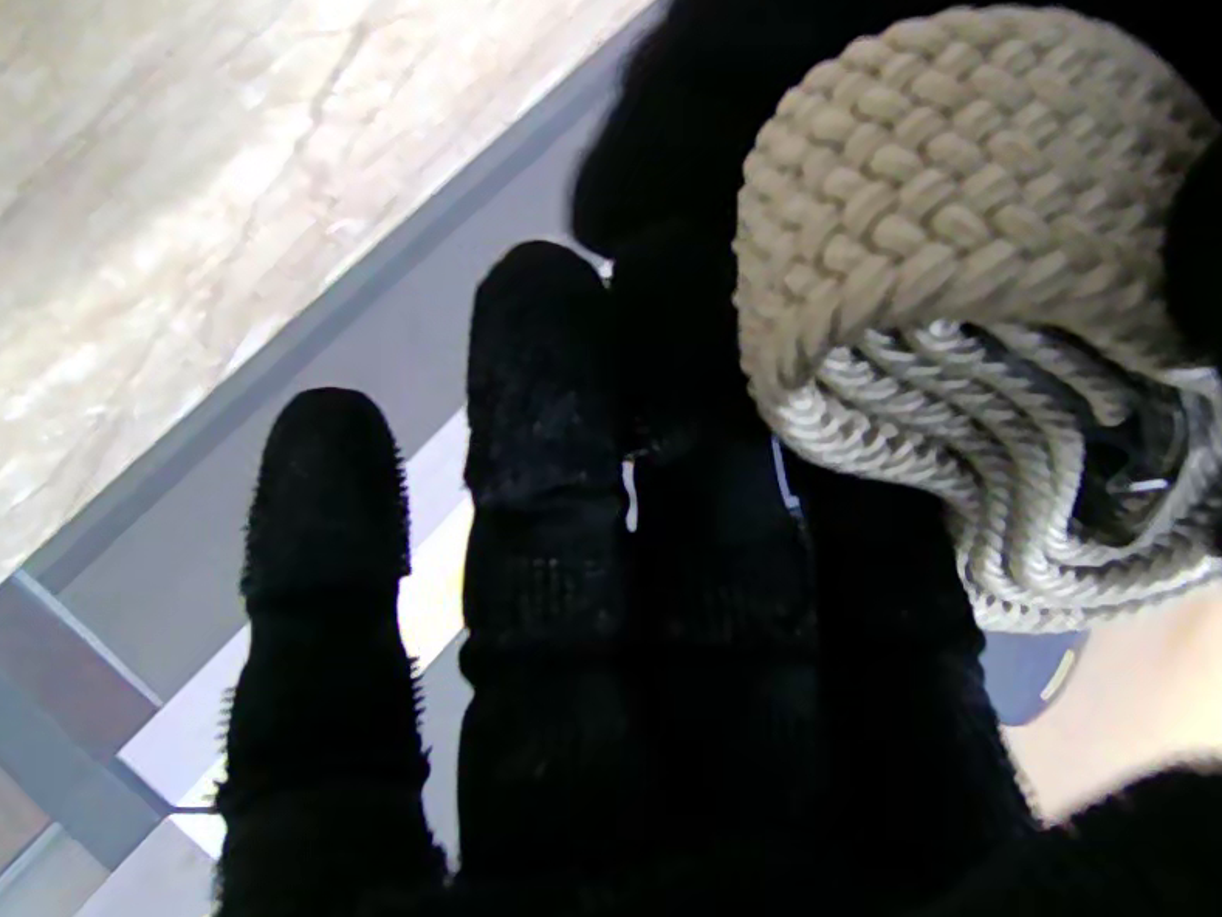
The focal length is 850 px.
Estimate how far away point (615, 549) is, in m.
0.107
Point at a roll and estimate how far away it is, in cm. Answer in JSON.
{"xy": [965, 205], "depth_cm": 7.5}
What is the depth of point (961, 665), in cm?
11.9
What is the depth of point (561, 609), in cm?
10.2
